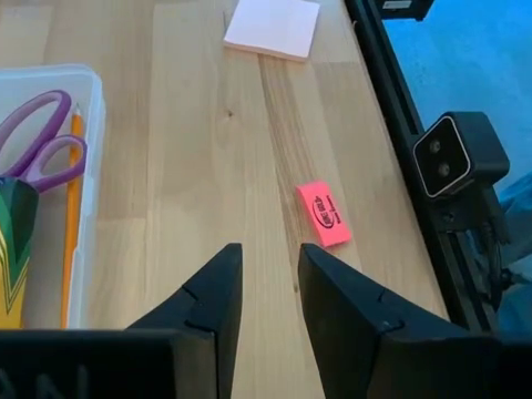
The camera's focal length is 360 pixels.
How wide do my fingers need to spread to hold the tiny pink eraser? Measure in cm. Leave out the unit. 1.9
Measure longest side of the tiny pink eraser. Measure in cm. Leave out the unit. 4.6
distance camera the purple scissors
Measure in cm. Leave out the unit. 24.0
